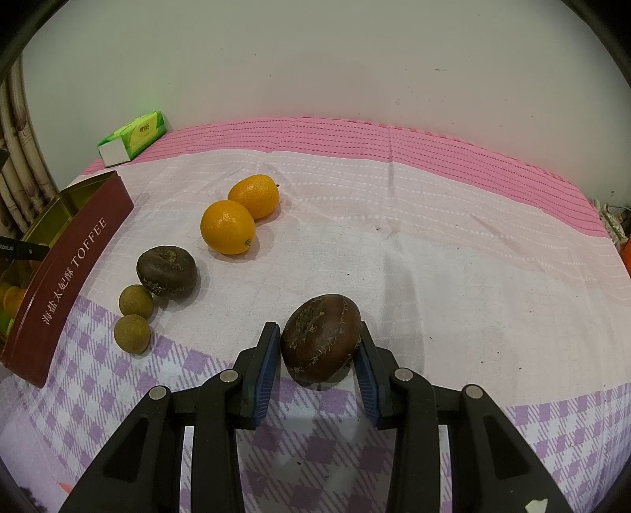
- Quick one: is the dark brown fruit @ (320, 334) under 2 cm wide?
- No
- What's the depth to the green tissue box @ (121, 146)? Tell me briefly.
- 30.2 cm, roughly.
- Camera-to-dark brown fruit @ (320, 334) range? Tell me briefly.
- The dark brown fruit @ (320, 334) sits about 9.5 cm away.
